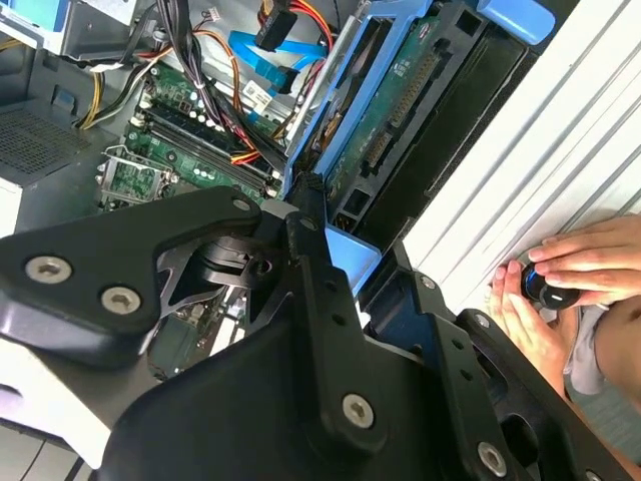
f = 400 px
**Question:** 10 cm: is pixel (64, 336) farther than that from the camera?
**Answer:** No.

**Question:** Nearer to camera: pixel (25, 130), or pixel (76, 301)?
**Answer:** Pixel (76, 301).

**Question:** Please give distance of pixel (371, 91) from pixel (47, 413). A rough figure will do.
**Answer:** Around 13 cm.

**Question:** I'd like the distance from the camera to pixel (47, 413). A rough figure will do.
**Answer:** Around 6 cm.

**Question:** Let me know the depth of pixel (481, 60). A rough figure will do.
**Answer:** Around 11 cm.

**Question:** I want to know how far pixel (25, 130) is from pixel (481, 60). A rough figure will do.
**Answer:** Around 39 cm.

